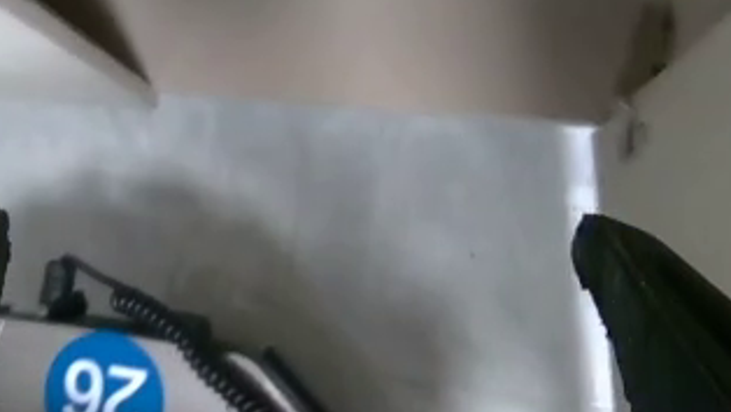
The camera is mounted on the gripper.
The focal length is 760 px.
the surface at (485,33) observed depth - 67.6 centimetres
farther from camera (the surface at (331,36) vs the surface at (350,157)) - the surface at (350,157)
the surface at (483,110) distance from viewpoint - 68.1 centimetres
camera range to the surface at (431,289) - 80.0 centimetres
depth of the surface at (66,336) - 56.3 centimetres
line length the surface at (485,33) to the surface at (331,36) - 13.0 centimetres
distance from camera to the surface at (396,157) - 80.4 centimetres
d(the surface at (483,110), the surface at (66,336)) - 39.6 centimetres
